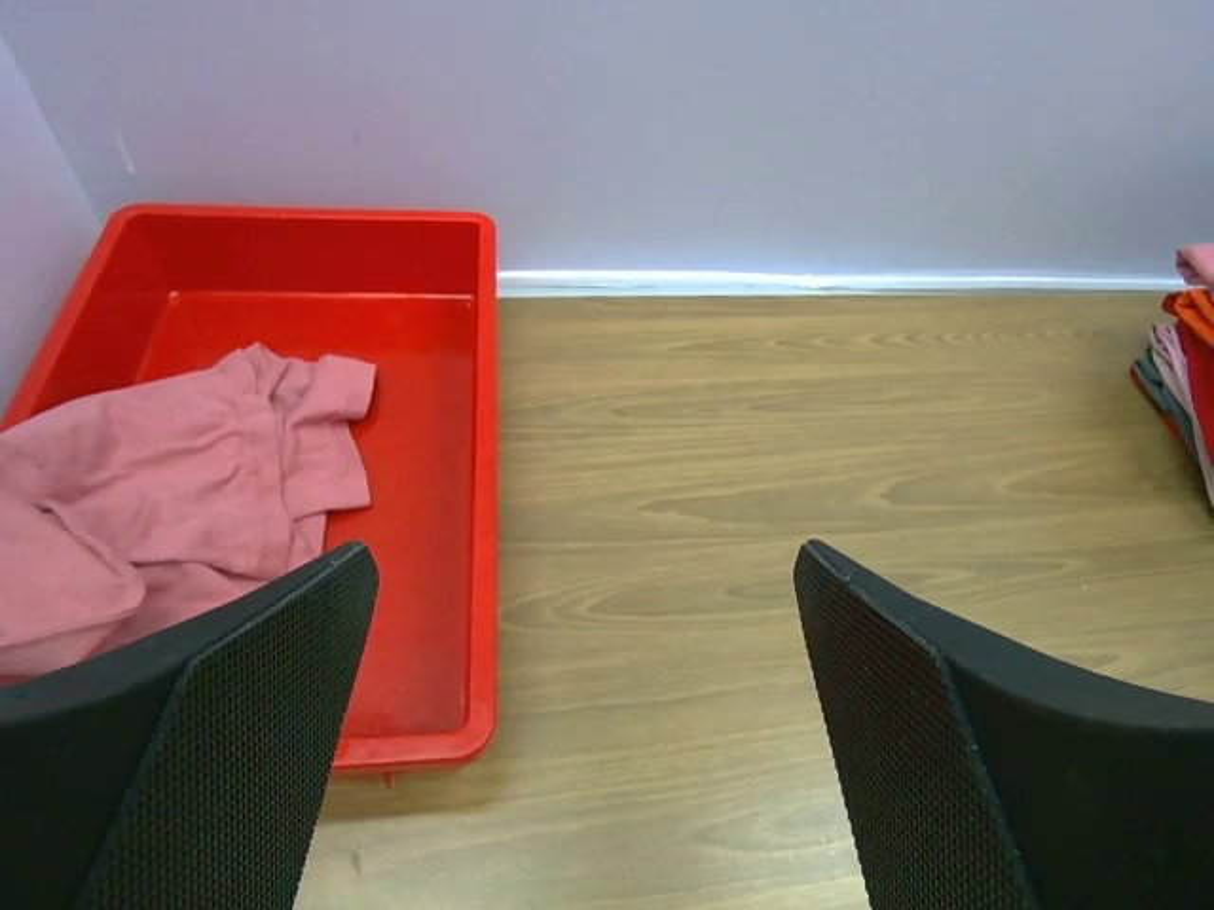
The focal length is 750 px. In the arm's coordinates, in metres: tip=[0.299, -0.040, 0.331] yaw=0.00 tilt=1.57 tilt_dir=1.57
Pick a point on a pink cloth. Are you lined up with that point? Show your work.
Pink cloth: at (162, 497)
Going straight down, the gripper lands at: (541, 876)
Error right in the image: about -0.235 m
Error up in the image: about 0.181 m
Image right, in the arm's axes = (cos(yaw), sin(yaw)) = (cos(0.00), sin(0.00)) = (1.000, 0.000)
Image up, in the arm's axes = (-sin(yaw), cos(yaw)) = (0.000, 1.000)
Move = error right * image right + error up * image up = -0.235 * (1.000, 0.000) + 0.181 * (0.000, 1.000) = (-0.235, 0.181) m
New position = tip + move = (0.299, -0.040) + (-0.235, 0.181) = (0.064, 0.141) m
Length of the move = sqrt((-0.235)^2 + 0.181^2) = 0.297 m
Lined up (within 0.02 m)? 0.297 >= 0.02, so no
